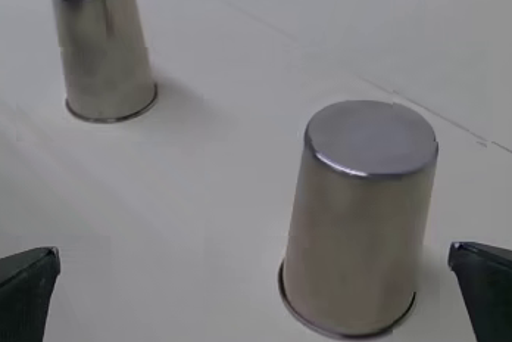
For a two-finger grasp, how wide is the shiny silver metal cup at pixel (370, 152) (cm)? My estimate is 4.7 centimeters.
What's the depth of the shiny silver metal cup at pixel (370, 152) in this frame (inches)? That's 7.6 inches.
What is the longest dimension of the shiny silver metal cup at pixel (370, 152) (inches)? Roughly 3.6 inches at its longest.
